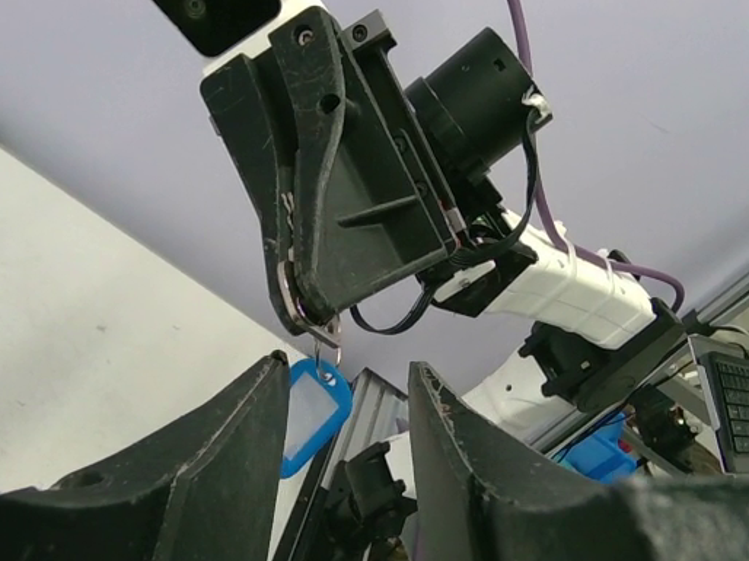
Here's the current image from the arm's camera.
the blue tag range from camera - 16 cm
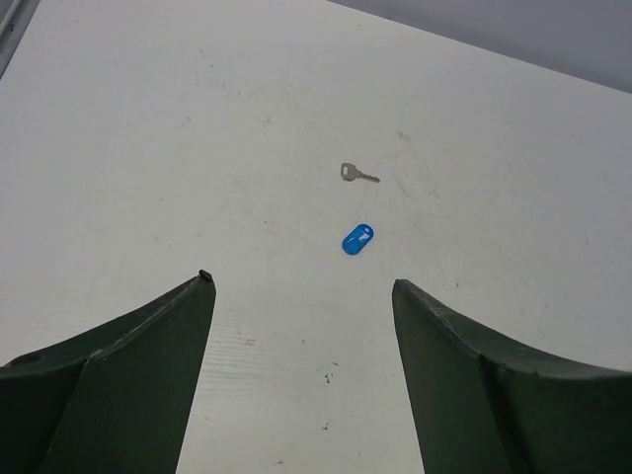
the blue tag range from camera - 45 cm
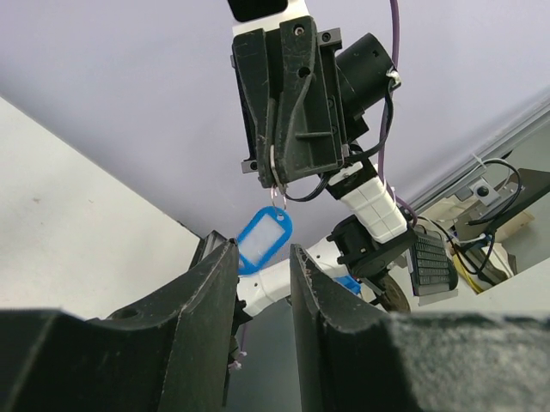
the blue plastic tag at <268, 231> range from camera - 17 cm
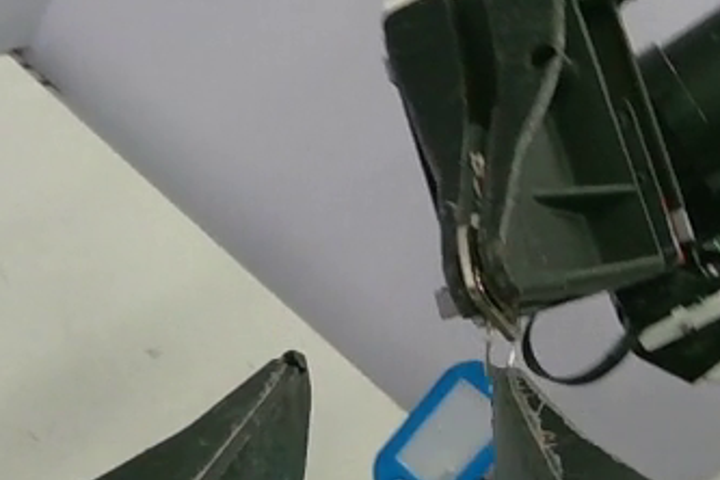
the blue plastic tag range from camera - 20 cm
